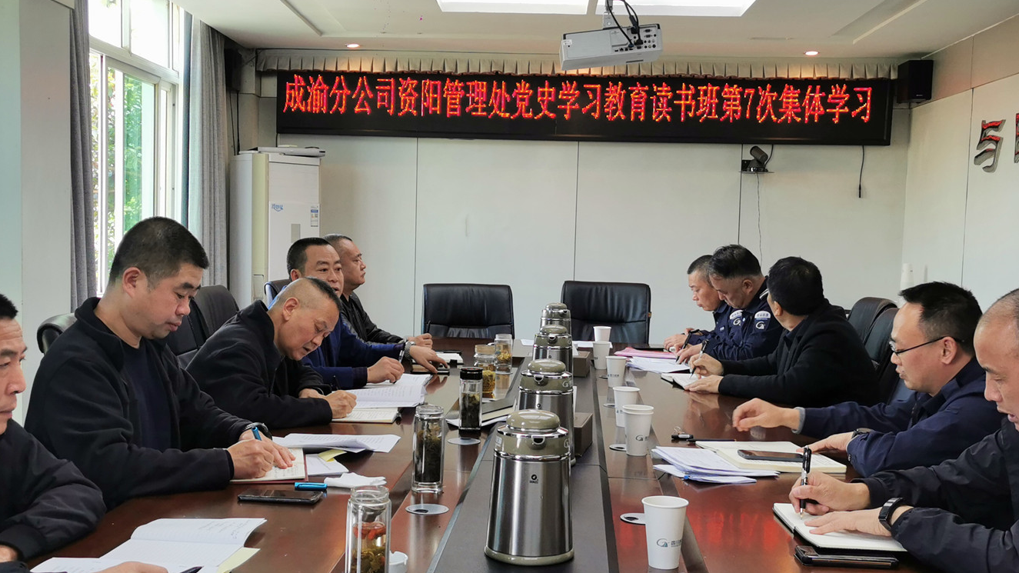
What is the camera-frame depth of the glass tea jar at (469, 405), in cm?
333.6
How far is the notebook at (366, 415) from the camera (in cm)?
368.7
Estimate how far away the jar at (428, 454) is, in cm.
254.2
